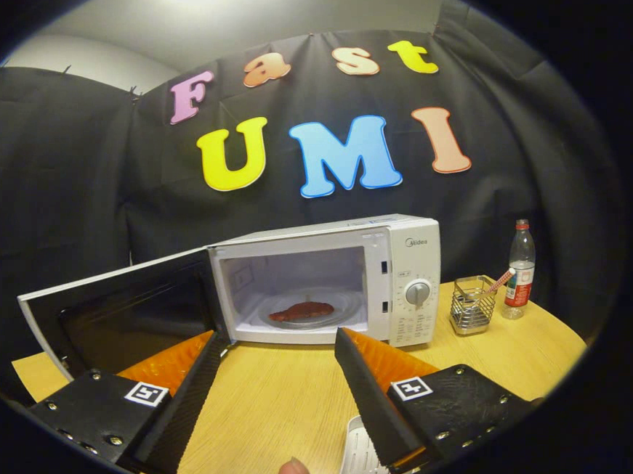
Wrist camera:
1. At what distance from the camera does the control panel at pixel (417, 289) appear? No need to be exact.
Roughly 0.30 m.
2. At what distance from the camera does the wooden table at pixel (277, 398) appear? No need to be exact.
Roughly 0.25 m.
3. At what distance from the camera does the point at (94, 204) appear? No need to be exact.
Roughly 0.67 m.
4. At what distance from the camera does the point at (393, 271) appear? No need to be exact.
Roughly 0.31 m.
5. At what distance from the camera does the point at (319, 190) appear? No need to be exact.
Roughly 0.74 m.
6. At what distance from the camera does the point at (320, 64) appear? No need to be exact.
Roughly 0.72 m.
